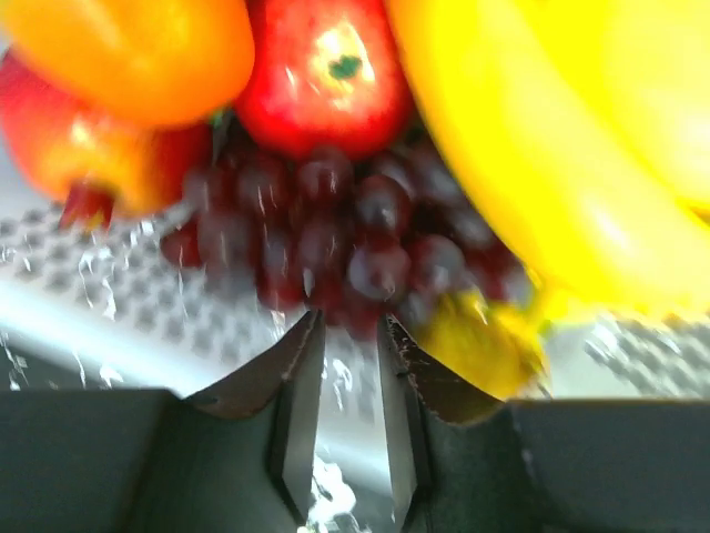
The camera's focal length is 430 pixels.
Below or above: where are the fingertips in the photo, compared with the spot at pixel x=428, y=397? In the photo, the fingertips are above the spot at pixel x=428, y=397.
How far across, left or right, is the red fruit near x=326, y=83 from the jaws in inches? Just about 0.3 inches to the left.
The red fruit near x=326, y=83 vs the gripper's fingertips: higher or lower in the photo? In the photo, the red fruit near x=326, y=83 appears higher than the gripper's fingertips.
